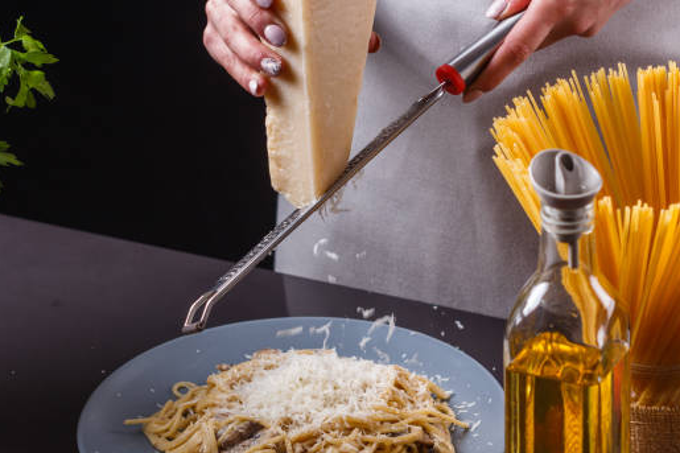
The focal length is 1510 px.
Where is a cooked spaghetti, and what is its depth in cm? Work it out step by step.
Pixel: (303, 429)
Endpoints: (126, 421), (461, 421)
Span in the image = 461 - 126 = 335 px
Physical span ~ 21.2 cm
Depth = focal length * physical span / span in the image = 1510 * 21.2 / 335 = 95.6 cm
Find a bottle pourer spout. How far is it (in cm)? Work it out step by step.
Pixel: (565, 196)
Endpoints: (557, 149), (577, 266)
Span in the image = sqrt((577 - 557)**2 + (266 - 149)**2) = 119 px
Physical span ~ 5.7 cm
Depth = focal length * physical span / span in the image = 1510 * 5.7 / 119 = 72.3 cm
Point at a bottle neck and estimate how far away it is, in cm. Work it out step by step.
Pixel: (567, 238)
Endpoints: (563, 263), (571, 210)
Span in the image = sqrt((571 - 563)**2 + (263 - 210)**2) = 54 px
Physical span ~ 2.6 cm
Depth = focal length * physical span / span in the image = 1510 * 2.6 / 54 = 72.7 cm
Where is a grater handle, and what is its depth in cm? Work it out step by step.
Pixel: (474, 57)
Endpoints: (446, 85), (523, 12)
Span in the image = sqrt((523 - 446)**2 + (85 - 12)**2) = 106 px
Physical span ~ 7.0 cm
Depth = focal length * physical span / span in the image = 1510 * 7.0 / 106 = 99.7 cm
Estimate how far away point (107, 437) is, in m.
0.961
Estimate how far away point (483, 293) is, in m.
1.309
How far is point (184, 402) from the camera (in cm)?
99.9
